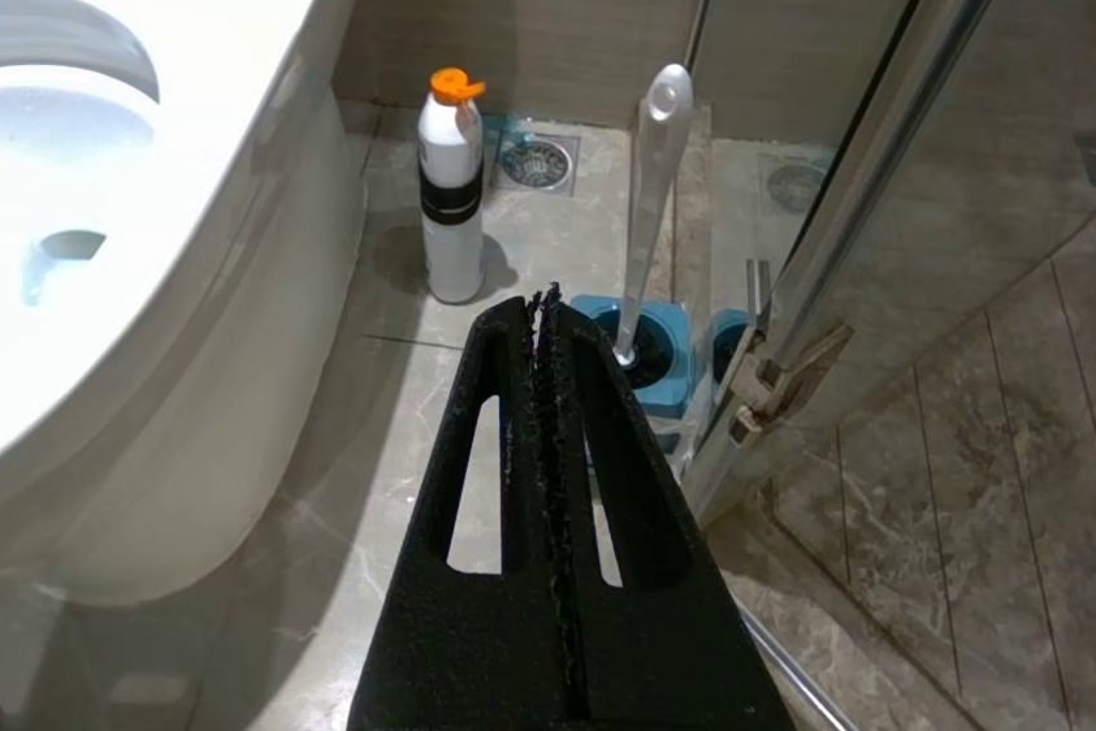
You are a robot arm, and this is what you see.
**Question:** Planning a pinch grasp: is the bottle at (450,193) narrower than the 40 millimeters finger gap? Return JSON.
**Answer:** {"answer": false}

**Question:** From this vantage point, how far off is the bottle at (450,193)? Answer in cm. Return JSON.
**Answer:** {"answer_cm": 77.1}

